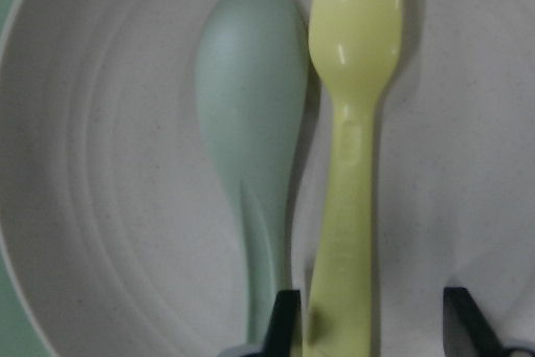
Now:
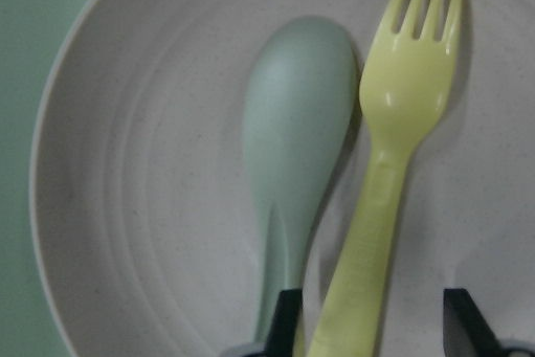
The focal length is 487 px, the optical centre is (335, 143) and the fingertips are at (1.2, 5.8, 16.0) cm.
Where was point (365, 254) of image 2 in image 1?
[347, 219]
